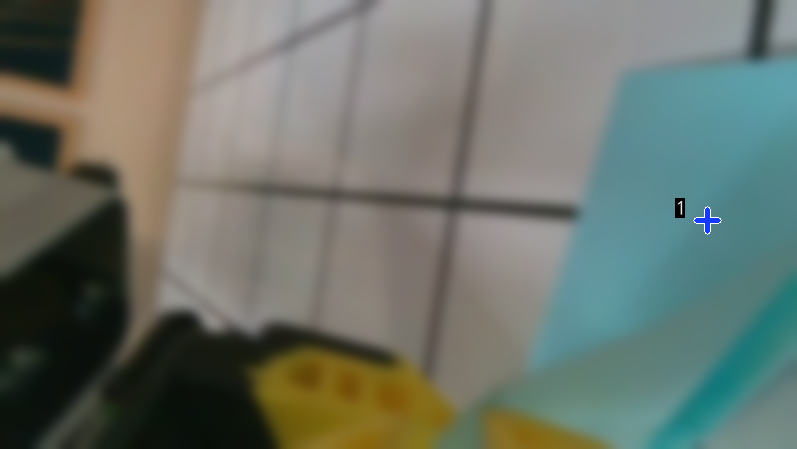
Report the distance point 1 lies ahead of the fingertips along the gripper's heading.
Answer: Around 4.7 cm
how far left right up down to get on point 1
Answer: 6.2 cm right; 2.0 cm up
